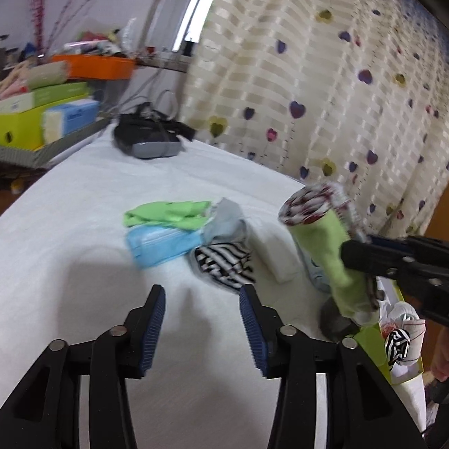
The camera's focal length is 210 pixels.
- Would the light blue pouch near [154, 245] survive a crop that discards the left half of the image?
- no
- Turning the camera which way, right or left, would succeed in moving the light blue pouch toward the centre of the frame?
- left
